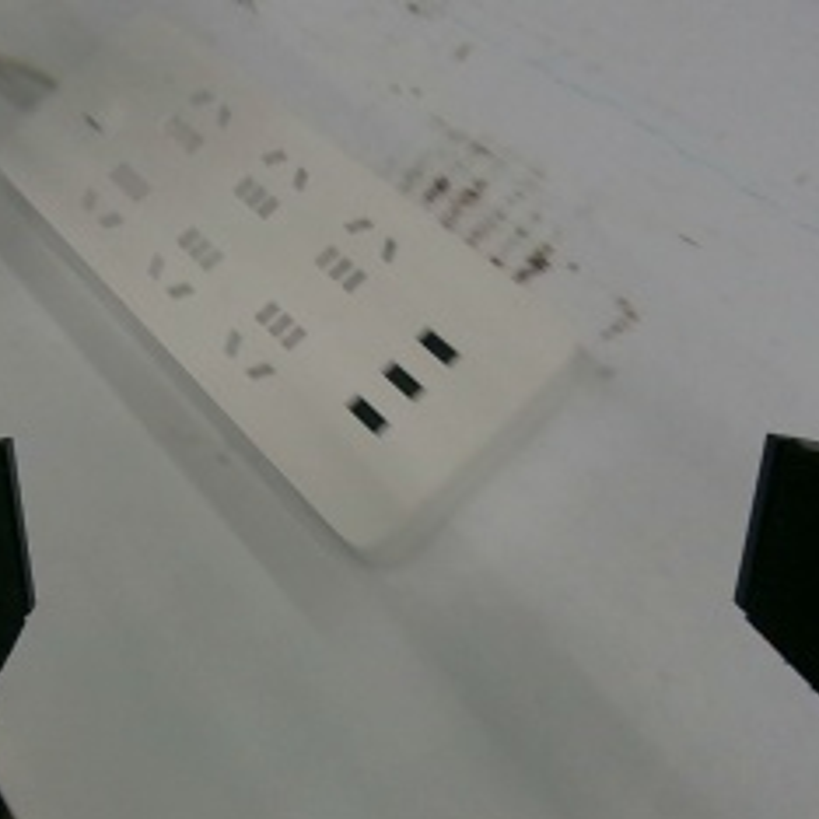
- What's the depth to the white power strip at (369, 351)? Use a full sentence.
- The depth of the white power strip at (369, 351) is 21.9 cm.
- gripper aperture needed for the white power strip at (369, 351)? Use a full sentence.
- From the image, the width of the white power strip at (369, 351) is estimated at 8.3 cm.
